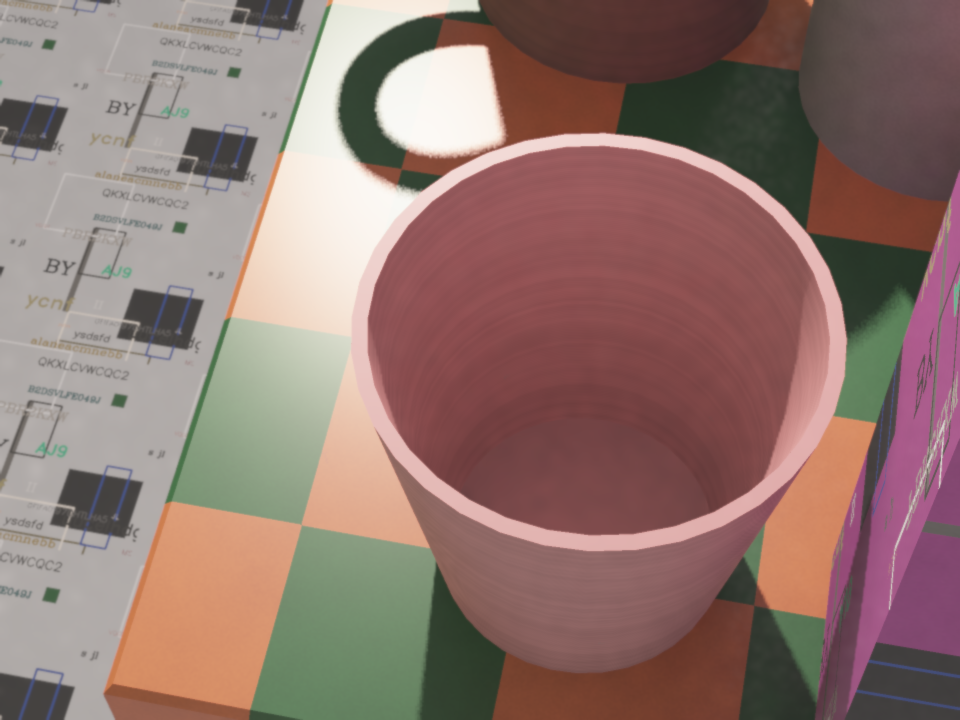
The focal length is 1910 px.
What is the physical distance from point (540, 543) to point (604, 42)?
0.629 ft

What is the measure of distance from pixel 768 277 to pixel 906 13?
0.09 metres

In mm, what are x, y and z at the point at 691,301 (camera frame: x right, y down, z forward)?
(44, -12, 400)

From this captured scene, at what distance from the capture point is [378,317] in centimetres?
36.3

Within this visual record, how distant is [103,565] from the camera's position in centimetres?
138.3

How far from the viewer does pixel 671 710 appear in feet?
1.33

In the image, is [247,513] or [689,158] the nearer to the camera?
[689,158]

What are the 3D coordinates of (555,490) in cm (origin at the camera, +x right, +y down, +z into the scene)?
(1.7, 2.9, 43.0)

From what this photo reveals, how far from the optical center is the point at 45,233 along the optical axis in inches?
60.59

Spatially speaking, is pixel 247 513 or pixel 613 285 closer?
pixel 613 285

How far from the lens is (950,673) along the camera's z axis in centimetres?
32.2

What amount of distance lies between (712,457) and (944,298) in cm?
12.7

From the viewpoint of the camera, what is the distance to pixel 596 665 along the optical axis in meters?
0.41

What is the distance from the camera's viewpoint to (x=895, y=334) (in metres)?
0.46

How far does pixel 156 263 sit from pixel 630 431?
44.36 inches

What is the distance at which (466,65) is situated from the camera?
50.1 centimetres

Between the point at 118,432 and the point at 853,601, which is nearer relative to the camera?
the point at 853,601

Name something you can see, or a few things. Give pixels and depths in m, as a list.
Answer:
- cup (595, 385): 0.431 m
